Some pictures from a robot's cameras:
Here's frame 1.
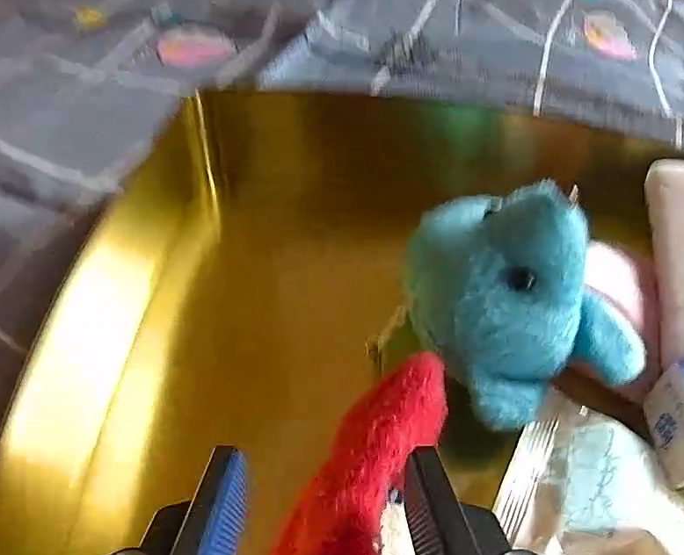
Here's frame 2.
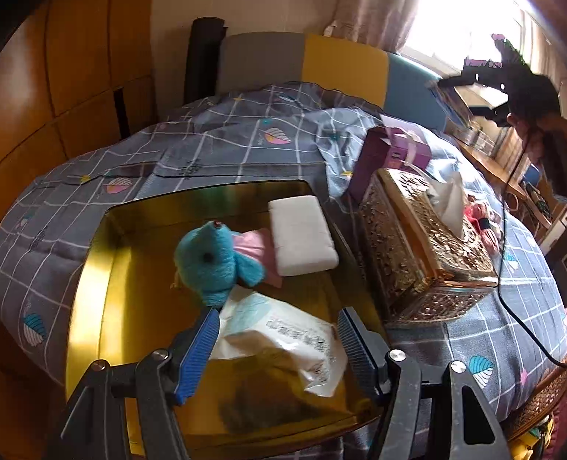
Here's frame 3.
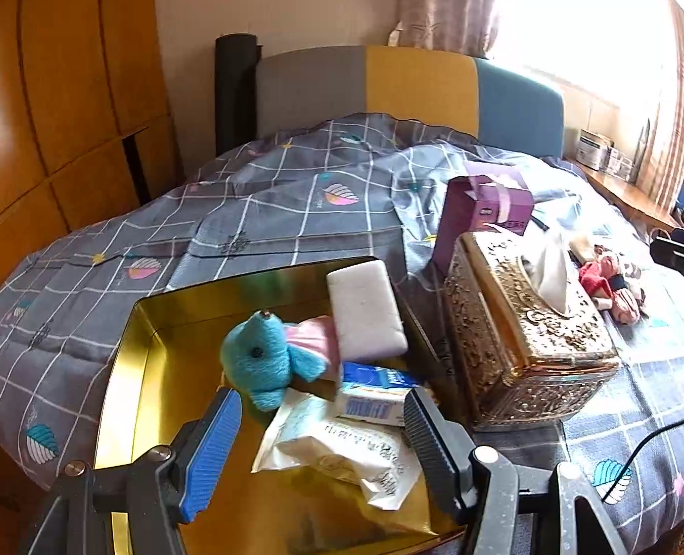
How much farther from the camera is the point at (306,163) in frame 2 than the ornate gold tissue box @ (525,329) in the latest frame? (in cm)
21.8 cm
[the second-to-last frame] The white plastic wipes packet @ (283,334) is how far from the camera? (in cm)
~15.5 cm
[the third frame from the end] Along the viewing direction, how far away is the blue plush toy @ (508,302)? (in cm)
~16.6 cm
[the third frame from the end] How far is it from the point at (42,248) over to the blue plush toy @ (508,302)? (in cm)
~21.4 cm
